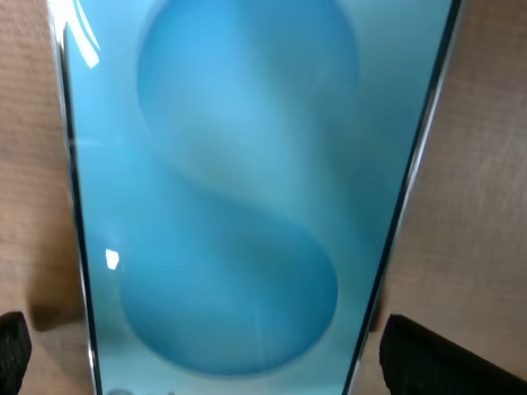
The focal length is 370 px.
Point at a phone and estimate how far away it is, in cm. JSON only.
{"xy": [247, 105], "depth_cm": 7.5}
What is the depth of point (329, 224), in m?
0.087
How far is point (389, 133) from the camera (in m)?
0.079
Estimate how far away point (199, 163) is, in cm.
8.0
